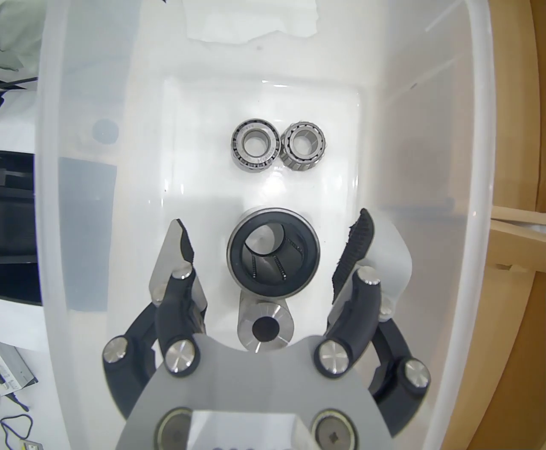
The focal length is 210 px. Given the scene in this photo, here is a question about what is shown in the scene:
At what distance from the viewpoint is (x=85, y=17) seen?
0.268 feet

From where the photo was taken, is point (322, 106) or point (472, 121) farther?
point (322, 106)

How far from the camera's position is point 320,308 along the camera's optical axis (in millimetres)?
187

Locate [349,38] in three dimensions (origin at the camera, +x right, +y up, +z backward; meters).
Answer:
(0.054, 0.113, -0.122)

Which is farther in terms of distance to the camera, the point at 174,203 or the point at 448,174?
the point at 174,203

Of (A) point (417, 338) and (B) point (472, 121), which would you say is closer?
(B) point (472, 121)

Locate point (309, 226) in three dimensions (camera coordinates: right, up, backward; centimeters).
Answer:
(2.5, -0.6, -11.4)

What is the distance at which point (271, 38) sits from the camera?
12.6 centimetres

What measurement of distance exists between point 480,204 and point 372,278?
0.214ft

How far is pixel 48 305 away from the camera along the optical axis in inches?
3.01

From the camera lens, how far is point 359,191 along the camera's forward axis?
6.96 inches

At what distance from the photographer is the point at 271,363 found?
0.056 m

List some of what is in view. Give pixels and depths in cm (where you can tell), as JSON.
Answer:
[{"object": "visible roller cage", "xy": [303, 147], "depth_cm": 16.6}, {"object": "large black-rimmed steel cylindrical bearing", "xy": [274, 255]}]

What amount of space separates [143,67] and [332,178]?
0.180 meters

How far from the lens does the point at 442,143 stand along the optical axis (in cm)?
10.2

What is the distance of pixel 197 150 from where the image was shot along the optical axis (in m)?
0.168

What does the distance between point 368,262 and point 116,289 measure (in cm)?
19.7

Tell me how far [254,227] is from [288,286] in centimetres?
3.9
